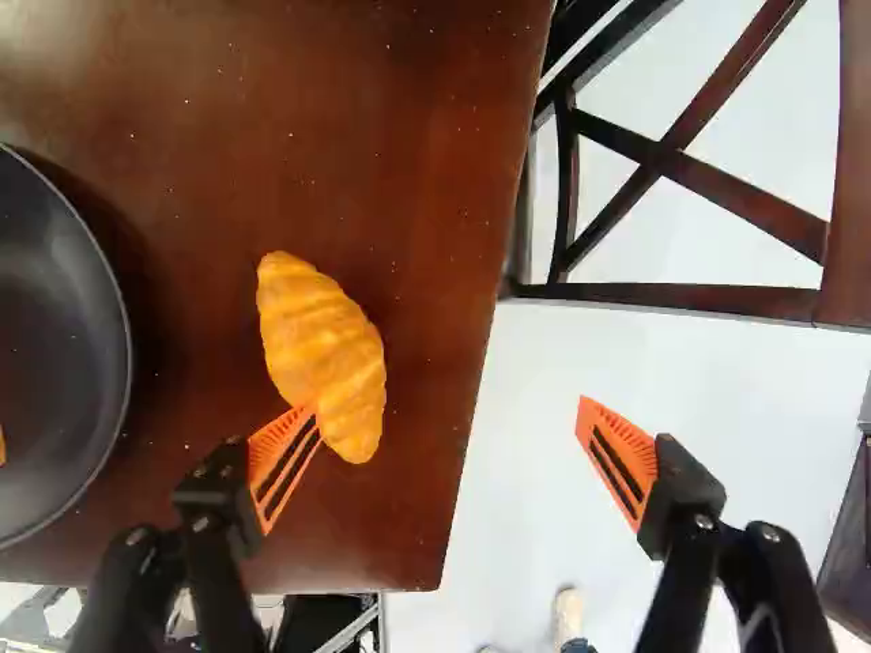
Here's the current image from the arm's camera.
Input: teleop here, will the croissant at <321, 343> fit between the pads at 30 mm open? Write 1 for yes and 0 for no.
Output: 0
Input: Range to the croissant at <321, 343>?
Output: 186 mm or so.
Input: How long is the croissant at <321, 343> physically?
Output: Maybe 111 mm.
